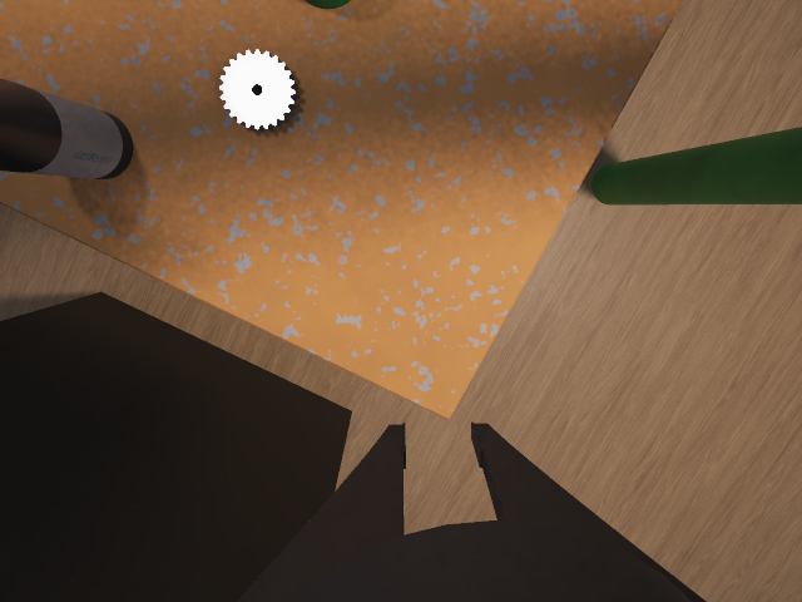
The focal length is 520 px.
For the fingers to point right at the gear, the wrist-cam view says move up.
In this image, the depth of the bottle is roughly 296 millimeters.
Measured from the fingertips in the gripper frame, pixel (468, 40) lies 37 millimeters right, 171 millimeters up and 261 millimeters forward.
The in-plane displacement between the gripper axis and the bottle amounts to 207 millimeters left and 98 millimeters up.
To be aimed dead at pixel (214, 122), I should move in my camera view up.
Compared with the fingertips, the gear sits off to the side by 116 millimeters left.
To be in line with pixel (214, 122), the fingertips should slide 146 millimeters left.
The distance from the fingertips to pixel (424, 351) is 261 millimeters.
